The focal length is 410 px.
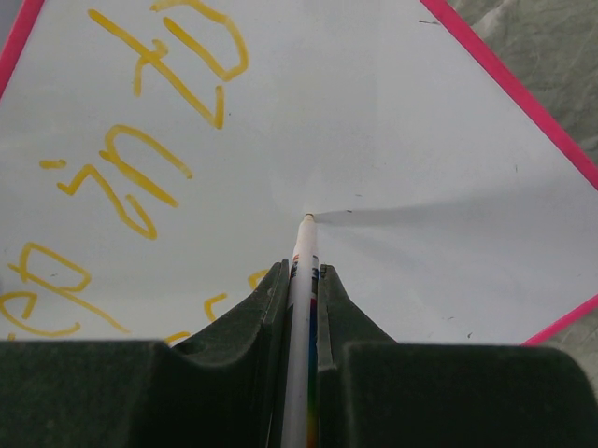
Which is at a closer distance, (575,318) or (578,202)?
(578,202)

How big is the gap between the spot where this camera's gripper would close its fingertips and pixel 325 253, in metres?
0.050

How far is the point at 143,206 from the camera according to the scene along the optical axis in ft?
0.645

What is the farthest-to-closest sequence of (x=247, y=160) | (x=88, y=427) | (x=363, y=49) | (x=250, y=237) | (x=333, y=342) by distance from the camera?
(x=250, y=237) > (x=247, y=160) > (x=363, y=49) > (x=333, y=342) > (x=88, y=427)

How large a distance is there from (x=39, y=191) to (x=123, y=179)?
4.3cm

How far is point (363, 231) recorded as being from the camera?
190 millimetres

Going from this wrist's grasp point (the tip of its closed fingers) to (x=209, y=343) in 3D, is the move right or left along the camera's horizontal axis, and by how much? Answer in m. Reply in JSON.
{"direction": "left", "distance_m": 0.019}

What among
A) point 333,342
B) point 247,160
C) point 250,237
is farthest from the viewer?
point 250,237

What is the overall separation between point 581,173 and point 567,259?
0.142ft

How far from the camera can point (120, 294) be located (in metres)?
0.226

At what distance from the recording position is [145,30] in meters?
0.152

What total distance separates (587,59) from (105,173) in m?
0.270

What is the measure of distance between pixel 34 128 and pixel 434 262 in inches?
7.46

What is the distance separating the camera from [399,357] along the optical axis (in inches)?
1.29

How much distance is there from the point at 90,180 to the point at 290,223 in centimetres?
9.4

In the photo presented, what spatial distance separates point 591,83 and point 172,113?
0.231 metres

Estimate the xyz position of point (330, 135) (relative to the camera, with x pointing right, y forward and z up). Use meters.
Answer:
(0.013, 0.169, 0.037)

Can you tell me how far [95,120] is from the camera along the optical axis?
0.174 metres

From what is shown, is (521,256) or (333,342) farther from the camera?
(521,256)

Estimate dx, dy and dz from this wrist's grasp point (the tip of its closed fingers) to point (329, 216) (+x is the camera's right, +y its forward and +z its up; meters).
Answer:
(0.012, 0.039, 0.022)

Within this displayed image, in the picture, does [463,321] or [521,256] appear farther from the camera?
[463,321]

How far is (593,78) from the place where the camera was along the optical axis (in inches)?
8.78

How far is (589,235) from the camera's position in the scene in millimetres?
177

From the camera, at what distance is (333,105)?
0.534 feet

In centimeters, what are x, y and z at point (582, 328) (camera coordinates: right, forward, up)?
(15.9, 21.7, -5.8)

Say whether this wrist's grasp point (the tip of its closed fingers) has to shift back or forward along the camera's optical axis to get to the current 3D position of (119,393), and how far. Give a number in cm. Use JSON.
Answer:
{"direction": "back", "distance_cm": 11.5}

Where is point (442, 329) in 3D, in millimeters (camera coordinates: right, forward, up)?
(77, 212, -56)
